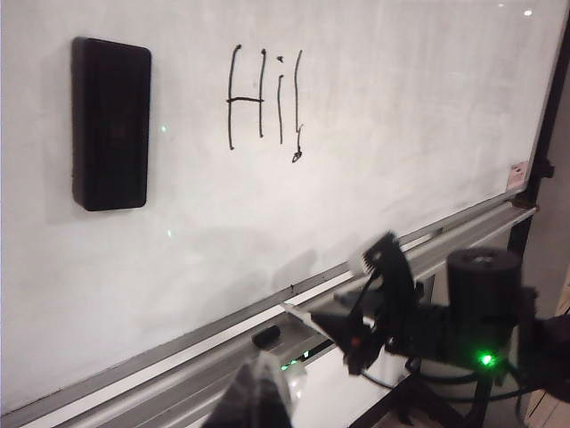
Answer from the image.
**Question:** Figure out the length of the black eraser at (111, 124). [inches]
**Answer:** about 4.9 inches

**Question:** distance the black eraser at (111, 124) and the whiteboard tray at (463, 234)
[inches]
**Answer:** about 27.8 inches

